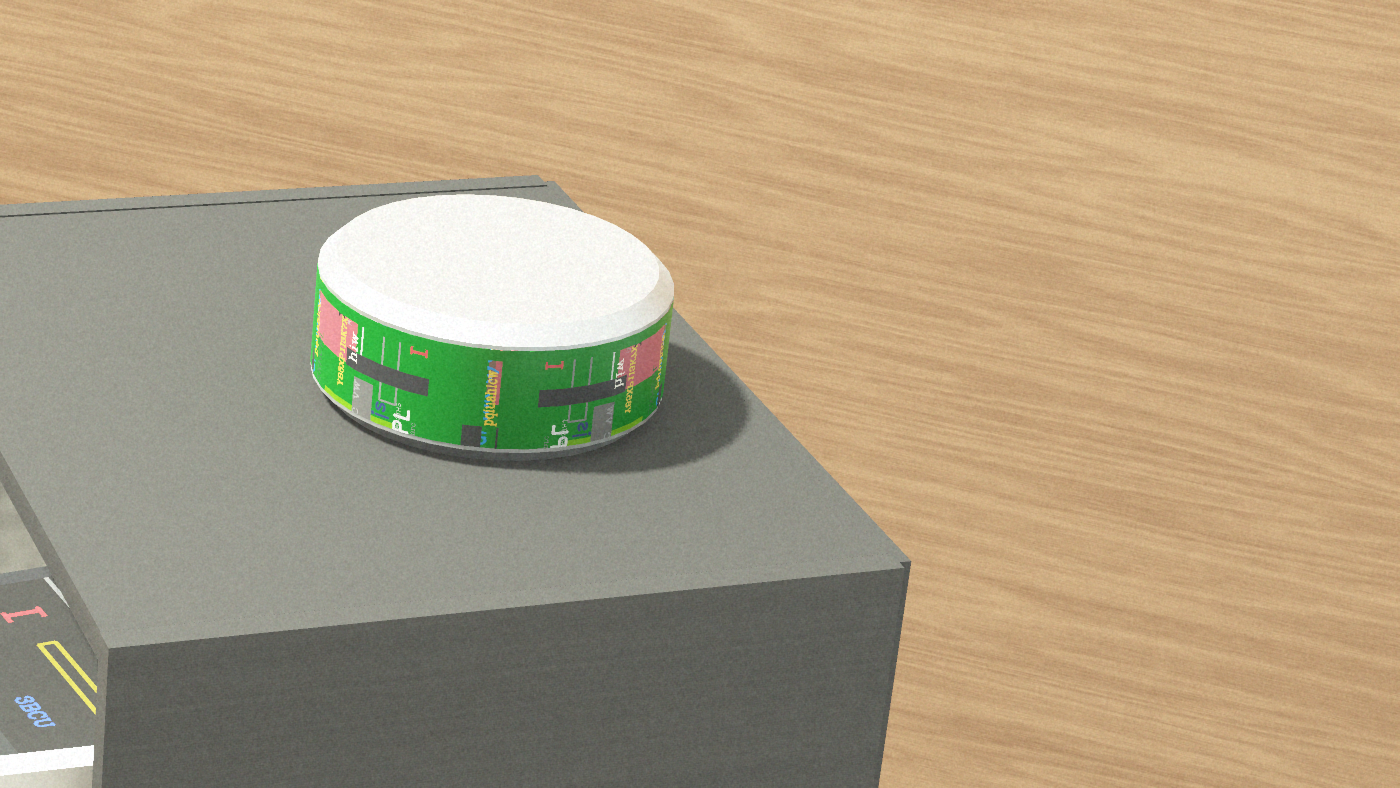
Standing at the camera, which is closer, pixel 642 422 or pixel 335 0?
pixel 642 422

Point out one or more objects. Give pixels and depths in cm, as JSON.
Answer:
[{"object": "can", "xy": [491, 327], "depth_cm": 90.5}]

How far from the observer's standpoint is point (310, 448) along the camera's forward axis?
916 mm

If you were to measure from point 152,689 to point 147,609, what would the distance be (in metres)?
0.019

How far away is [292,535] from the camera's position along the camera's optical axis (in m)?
0.875

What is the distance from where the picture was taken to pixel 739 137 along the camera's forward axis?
291.7 cm

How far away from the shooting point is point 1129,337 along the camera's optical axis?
2885 mm

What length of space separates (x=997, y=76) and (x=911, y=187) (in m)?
0.110

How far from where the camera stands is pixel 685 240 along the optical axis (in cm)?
296.1

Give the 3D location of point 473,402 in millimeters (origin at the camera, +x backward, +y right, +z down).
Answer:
(-910, -52, 2)

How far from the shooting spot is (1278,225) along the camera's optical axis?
2.819 metres

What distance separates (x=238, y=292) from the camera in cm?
99.2

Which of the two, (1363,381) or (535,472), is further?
(1363,381)

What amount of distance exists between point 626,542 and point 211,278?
164mm

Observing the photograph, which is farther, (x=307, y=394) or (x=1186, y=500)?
(x=1186, y=500)

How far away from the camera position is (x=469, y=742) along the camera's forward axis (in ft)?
2.840

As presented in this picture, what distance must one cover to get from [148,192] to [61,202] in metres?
2.071

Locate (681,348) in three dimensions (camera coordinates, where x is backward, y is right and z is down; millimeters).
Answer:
(-990, -5, -11)
